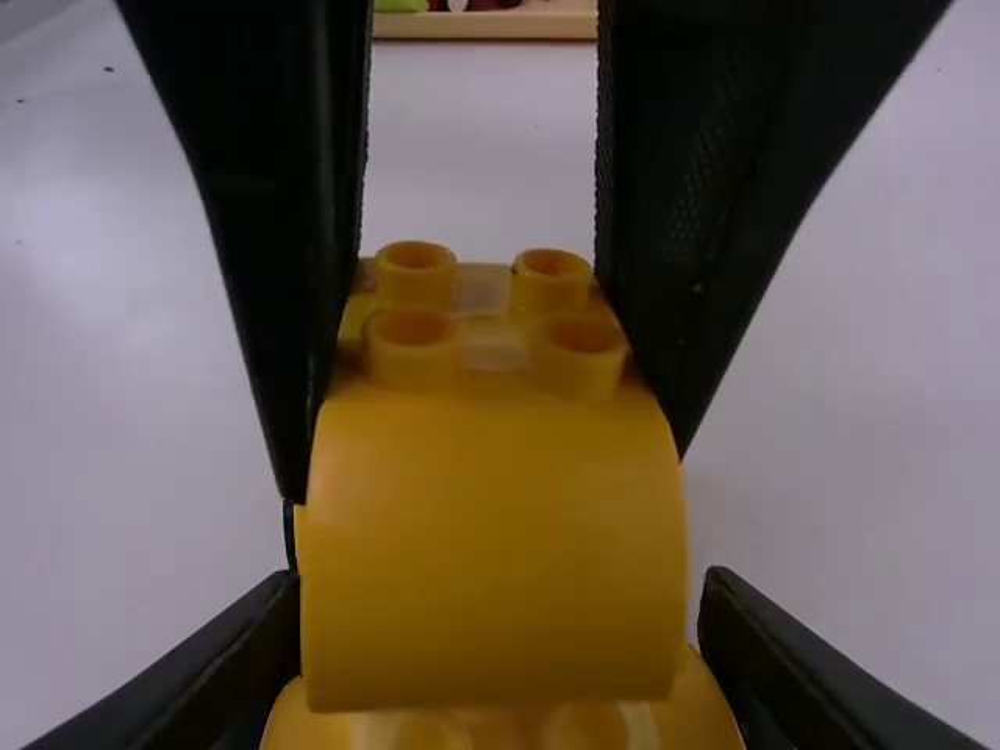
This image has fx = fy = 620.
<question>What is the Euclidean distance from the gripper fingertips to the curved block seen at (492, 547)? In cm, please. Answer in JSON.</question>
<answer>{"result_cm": 4.7}</answer>
